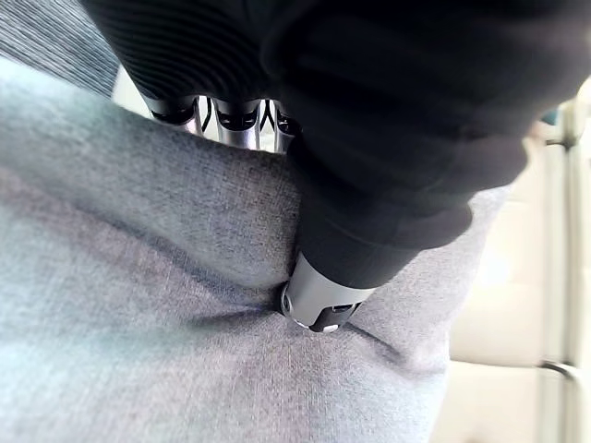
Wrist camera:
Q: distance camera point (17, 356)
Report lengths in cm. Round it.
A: 10 centimetres
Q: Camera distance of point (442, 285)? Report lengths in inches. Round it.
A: 4 inches
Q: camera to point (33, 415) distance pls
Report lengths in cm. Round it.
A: 9 centimetres
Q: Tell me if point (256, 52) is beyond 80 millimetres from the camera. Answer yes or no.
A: no
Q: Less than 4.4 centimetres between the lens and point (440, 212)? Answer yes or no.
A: no
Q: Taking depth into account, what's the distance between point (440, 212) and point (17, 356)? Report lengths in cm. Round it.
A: 15 centimetres
